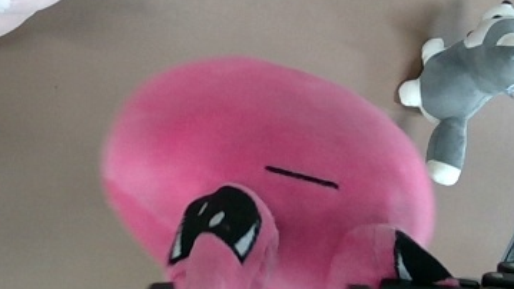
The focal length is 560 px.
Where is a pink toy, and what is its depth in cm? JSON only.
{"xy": [259, 179], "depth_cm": 26.5}
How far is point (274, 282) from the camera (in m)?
0.250
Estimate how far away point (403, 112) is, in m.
0.851
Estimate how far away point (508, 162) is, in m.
1.088
